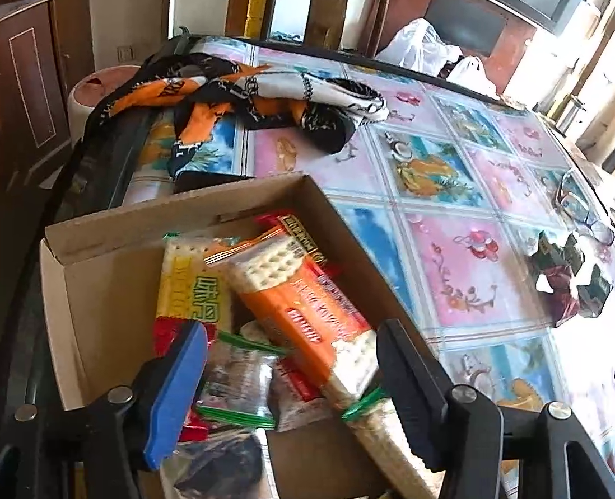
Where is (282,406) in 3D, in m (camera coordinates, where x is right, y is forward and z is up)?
(-0.013, 0.180, -0.089)

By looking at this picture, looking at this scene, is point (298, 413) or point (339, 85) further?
point (339, 85)

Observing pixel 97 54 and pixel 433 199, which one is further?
pixel 97 54

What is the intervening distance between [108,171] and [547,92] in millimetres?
2637

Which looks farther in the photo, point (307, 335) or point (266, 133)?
point (266, 133)

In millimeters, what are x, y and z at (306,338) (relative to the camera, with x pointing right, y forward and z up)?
(-1, 185, -49)

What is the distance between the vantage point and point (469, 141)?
0.47m

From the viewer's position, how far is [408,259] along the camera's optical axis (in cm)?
30.2

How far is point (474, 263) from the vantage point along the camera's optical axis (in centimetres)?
32.1

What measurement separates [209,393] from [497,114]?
694 mm

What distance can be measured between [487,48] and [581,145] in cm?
139.7

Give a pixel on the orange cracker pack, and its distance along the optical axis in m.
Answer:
[300,307], 0.196 m

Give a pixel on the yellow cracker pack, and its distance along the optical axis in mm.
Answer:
(191, 290), 201 mm

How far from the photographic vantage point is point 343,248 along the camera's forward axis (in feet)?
0.83

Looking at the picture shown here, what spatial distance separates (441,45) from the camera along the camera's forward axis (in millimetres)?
1249

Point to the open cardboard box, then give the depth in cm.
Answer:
(82, 285), 20.0 cm

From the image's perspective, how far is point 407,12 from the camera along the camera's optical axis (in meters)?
1.31

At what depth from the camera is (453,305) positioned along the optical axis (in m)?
0.28

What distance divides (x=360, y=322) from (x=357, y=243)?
0.06 meters

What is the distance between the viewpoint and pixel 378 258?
295mm
